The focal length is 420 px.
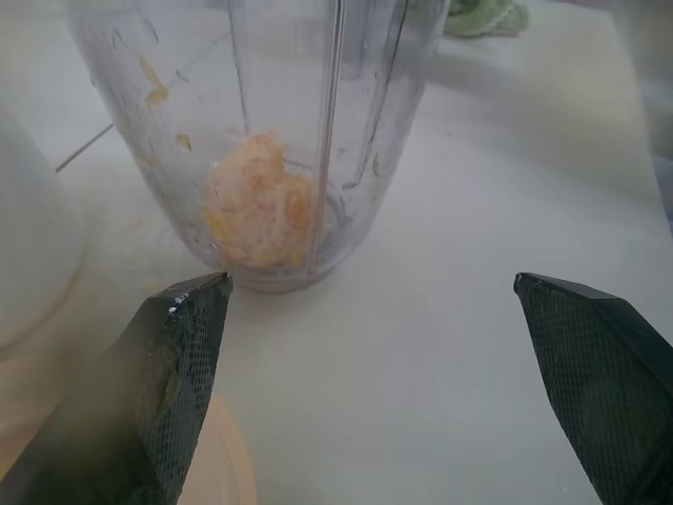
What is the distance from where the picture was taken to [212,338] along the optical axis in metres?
0.085

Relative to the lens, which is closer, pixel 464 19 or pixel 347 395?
pixel 347 395

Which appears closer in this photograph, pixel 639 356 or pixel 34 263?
pixel 639 356

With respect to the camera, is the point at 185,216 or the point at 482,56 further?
the point at 482,56

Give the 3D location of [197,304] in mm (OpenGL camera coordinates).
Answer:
(-25, -9, -76)

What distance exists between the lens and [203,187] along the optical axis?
0.141 meters

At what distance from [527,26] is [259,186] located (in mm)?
450

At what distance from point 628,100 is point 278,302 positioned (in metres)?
0.381

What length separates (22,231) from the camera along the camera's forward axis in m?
0.161

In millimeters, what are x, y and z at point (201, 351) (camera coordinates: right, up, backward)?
(-25, -18, -77)

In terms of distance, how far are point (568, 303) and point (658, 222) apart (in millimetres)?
250

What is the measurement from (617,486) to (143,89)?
13.5 cm

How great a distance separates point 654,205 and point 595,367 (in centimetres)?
27.2

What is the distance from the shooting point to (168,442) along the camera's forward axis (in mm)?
62

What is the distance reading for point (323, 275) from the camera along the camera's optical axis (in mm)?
209

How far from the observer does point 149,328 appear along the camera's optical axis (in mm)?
63

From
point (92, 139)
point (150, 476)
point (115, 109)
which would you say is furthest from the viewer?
point (92, 139)

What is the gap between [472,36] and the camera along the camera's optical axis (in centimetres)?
42.5

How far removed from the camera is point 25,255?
0.539ft

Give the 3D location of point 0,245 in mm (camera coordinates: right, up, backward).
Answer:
(-127, 3, -154)

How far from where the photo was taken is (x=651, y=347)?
0.062 metres

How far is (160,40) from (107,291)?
0.458ft

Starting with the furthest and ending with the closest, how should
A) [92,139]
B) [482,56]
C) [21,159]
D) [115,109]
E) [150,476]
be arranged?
[482,56] → [92,139] → [21,159] → [115,109] → [150,476]
